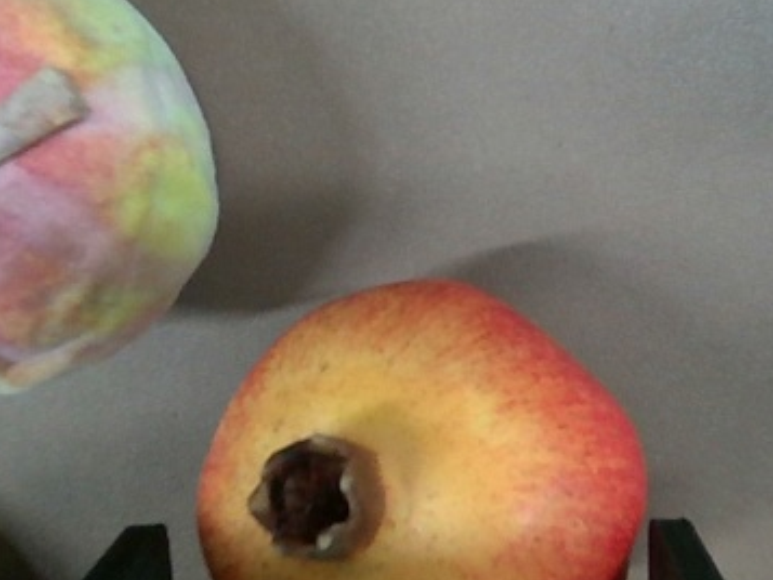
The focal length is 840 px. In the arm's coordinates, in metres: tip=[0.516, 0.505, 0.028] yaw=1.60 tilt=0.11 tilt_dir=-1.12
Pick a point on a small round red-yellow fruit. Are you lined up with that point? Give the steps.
Small round red-yellow fruit: at (423, 505)
Going straight down, the gripper lands at: (411, 541)
Gap right in the image ≈ 0.009 m
Gap up in the image ≈ 0.028 m
Image right, in the arm's axes = (cos(yaw), sin(yaw)) = (cos(1.60), sin(1.60)) = (-0.029, 1.000)
Image up, in the arm's axes = (-sin(yaw), cos(yaw)) = (-1.000, -0.029)
Move = gap right · image right + gap up · image up = 0.009 · (-0.029, 1.000) + 0.028 · (-1.000, -0.029) = (-0.028, 0.008) m
Target = tip + move = (0.516, 0.505) + (-0.028, 0.008) = (0.488, 0.513) m
Distance to move = √((-0.028)² + 0.008²) = 0.029 m
Lined up (within 0.02 m)? 0.029 ≥ 0.02, so no
